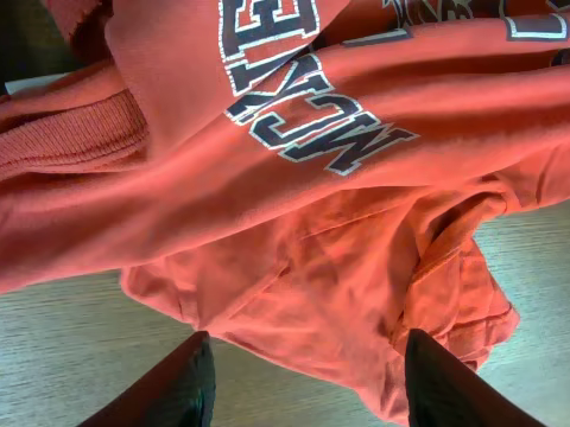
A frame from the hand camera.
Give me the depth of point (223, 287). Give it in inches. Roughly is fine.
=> about 8 in
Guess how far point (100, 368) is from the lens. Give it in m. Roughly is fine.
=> about 0.21 m
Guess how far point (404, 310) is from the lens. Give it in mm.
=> about 221 mm
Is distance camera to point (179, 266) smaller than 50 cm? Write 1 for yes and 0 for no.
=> 1
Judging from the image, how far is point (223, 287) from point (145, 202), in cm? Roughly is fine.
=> about 6 cm
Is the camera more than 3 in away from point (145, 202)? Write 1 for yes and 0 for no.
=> 1
